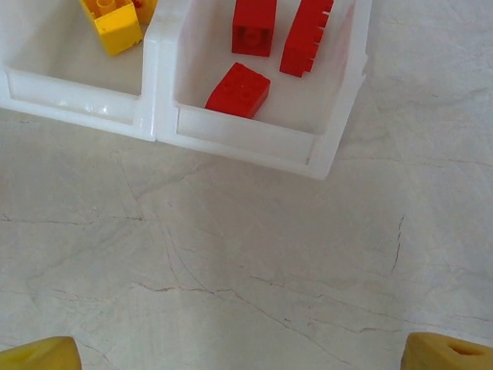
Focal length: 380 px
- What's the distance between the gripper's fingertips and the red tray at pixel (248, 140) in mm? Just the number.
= 176
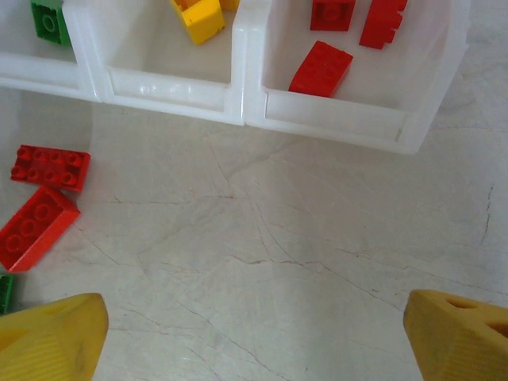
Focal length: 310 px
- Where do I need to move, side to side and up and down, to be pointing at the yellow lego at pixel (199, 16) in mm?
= left: 43 and up: 89
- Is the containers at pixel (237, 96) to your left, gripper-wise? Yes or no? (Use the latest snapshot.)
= Yes.
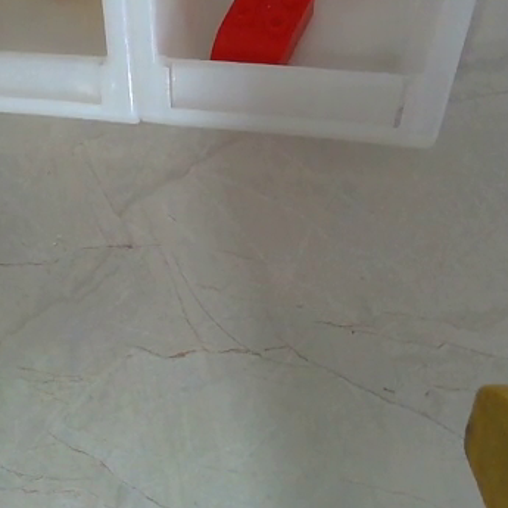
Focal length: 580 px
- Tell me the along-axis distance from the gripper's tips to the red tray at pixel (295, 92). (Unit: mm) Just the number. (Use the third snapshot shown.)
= 153
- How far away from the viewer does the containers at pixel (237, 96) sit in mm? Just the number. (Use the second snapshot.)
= 214
